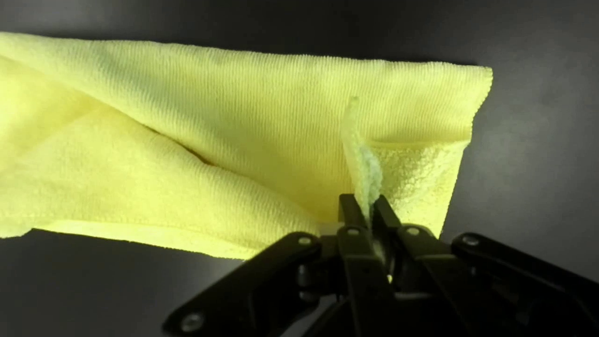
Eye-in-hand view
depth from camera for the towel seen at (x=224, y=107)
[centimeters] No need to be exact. around 19 cm
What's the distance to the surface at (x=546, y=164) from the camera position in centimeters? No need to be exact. around 21 cm
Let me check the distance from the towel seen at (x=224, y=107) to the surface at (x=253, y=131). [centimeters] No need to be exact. around 2 cm
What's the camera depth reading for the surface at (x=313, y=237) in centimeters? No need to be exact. around 12 cm
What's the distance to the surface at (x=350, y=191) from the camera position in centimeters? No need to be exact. around 20 cm
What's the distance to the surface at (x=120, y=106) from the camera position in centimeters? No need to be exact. around 19 cm
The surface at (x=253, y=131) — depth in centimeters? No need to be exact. around 20 cm
